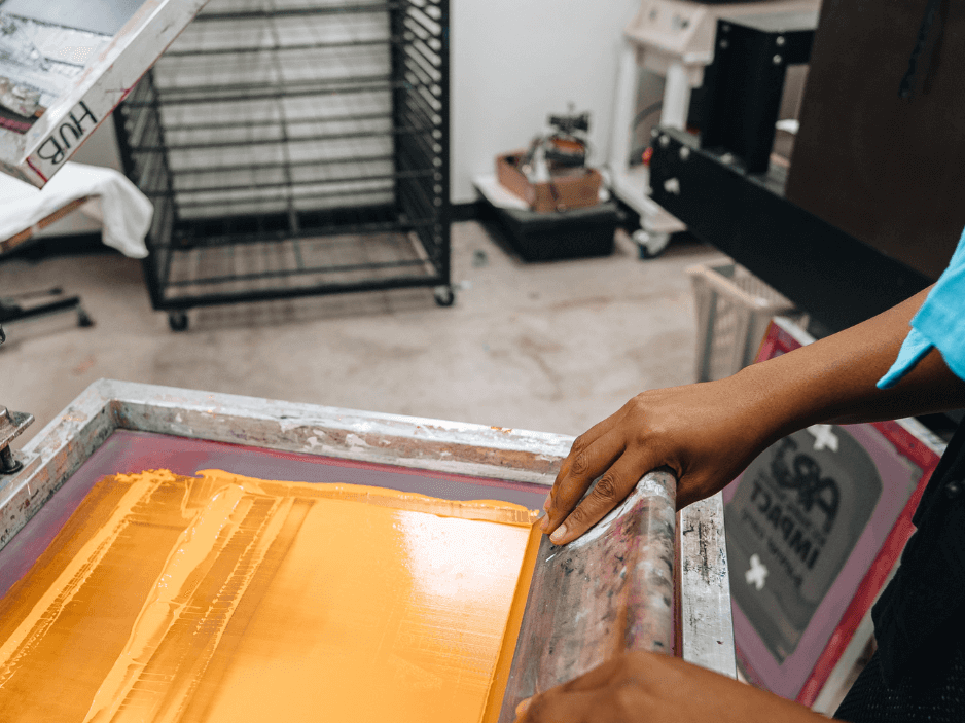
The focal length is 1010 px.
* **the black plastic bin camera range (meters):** 2.96
